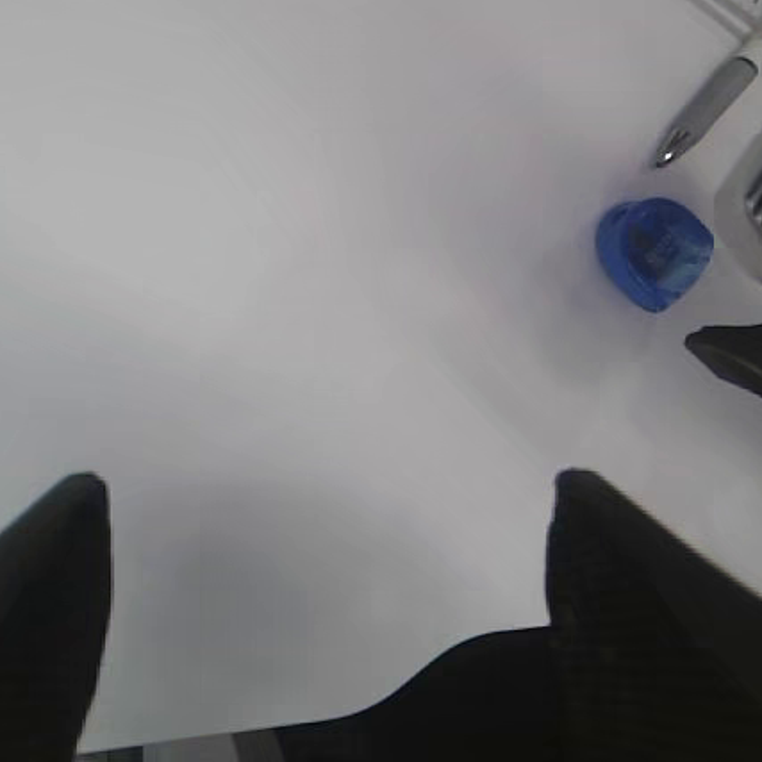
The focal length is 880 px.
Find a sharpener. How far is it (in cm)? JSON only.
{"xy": [654, 254], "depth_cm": 32.0}
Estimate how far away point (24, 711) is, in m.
0.090
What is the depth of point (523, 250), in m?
0.324
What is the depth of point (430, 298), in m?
0.315
